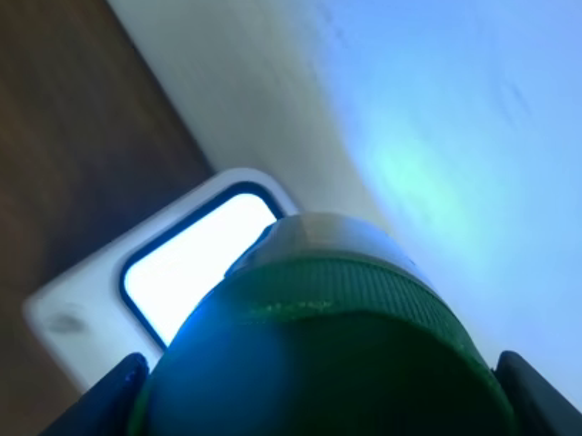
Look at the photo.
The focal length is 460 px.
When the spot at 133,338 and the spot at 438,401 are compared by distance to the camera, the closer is the spot at 438,401.
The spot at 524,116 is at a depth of 177mm.
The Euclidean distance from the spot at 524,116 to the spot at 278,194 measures 120mm.
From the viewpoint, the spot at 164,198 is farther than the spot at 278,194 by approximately 61mm.
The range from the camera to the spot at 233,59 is 270mm.
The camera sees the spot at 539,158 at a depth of 181mm.
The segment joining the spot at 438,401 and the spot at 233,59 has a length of 240mm.
